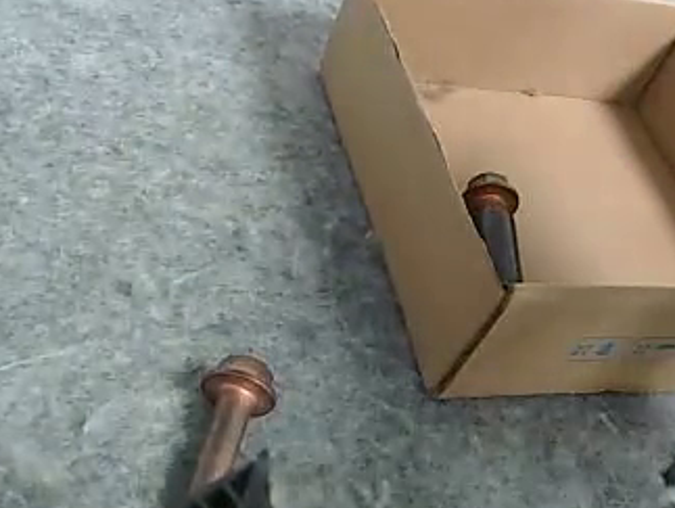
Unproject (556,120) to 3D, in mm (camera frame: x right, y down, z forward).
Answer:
(91, -55, 398)

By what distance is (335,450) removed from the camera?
0.26 m

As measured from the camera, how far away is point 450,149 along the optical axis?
1.191ft

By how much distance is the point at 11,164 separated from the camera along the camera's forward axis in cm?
29.0

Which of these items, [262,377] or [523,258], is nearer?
[262,377]

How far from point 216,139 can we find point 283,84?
4.4 centimetres

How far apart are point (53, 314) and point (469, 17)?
196mm

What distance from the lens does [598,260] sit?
1.146 feet

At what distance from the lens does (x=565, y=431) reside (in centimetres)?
29.1

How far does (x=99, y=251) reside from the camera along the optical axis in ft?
0.91

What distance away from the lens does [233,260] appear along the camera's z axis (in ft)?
0.96

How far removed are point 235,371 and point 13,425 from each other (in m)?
0.06

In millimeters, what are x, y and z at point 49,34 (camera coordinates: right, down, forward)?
(-99, -75, 334)

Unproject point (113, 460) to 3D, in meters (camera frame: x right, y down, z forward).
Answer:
(-0.057, 0.052, 0.236)

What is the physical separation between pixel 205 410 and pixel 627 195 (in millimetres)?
208

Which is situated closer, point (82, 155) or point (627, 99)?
point (82, 155)

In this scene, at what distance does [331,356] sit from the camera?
0.921ft

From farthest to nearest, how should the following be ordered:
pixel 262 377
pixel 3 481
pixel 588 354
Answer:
pixel 588 354
pixel 262 377
pixel 3 481

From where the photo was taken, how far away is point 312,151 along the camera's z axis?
33.9cm

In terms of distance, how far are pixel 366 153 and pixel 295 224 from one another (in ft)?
0.12

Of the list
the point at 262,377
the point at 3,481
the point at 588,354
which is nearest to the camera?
the point at 3,481
